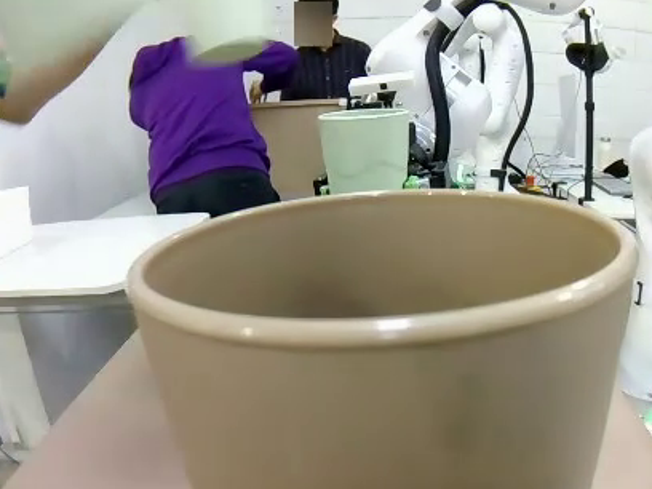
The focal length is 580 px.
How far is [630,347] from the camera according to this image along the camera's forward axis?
2.584ft

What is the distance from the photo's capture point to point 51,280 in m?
1.07

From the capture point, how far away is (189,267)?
10.3 cm

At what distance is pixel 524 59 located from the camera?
5.711 ft

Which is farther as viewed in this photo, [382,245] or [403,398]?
[382,245]

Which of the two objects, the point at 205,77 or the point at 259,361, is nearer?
the point at 259,361

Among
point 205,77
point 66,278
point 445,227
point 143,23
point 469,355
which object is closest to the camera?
point 469,355

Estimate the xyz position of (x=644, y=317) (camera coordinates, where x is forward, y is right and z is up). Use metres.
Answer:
(0.761, 0.470, -0.098)

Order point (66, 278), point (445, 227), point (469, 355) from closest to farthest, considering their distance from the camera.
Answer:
point (469, 355) → point (445, 227) → point (66, 278)

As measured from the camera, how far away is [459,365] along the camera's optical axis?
0.196 feet

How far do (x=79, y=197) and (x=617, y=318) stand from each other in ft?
7.97

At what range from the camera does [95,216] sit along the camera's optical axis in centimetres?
237.8

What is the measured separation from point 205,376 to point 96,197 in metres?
2.53

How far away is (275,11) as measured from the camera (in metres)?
3.35

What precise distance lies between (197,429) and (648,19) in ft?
12.99

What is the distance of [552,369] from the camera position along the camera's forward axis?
0.06 meters

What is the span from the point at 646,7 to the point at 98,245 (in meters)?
3.48

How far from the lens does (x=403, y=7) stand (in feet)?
10.82

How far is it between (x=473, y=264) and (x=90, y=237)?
1447mm

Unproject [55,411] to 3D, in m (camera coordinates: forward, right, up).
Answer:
(2.019, -1.060, -0.625)

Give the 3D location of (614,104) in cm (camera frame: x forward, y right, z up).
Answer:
(324.7, 177.9, 91.1)

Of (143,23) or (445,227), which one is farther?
(143,23)

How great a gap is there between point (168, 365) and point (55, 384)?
7.504ft
